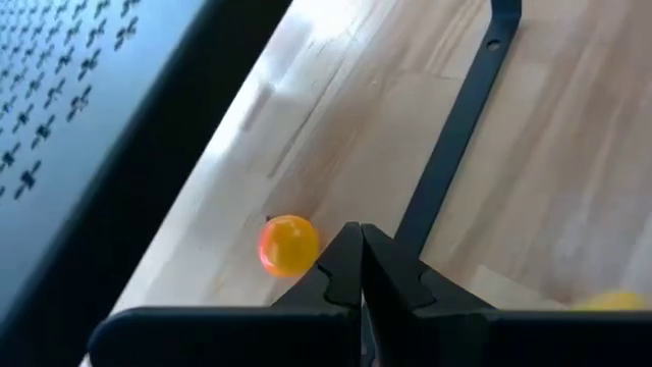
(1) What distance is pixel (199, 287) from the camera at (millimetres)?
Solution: 211 mm
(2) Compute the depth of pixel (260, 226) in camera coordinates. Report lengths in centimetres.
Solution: 20.7 cm
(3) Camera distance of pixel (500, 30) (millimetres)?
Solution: 179 mm
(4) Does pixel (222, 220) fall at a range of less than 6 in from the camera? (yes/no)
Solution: no
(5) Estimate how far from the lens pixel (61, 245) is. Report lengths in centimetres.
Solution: 6.1 cm
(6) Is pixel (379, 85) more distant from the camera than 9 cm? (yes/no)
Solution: yes
